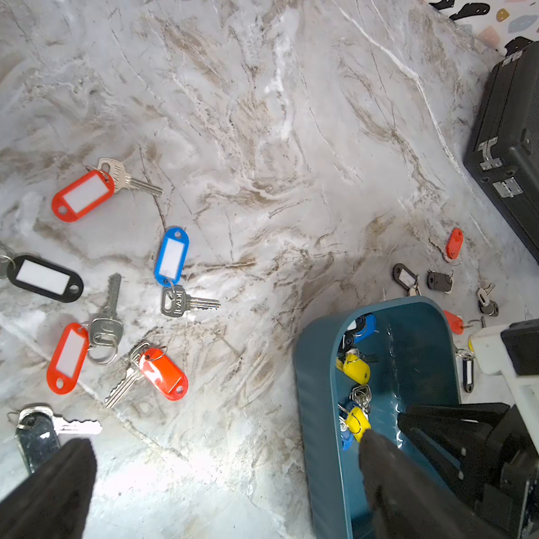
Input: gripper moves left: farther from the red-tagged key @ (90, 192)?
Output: no
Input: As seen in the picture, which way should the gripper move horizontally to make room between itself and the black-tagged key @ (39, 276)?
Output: right
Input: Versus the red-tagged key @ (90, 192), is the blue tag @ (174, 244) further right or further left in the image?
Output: right
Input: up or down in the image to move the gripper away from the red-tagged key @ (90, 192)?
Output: down
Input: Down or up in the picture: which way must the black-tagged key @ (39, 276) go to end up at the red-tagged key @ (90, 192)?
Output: up
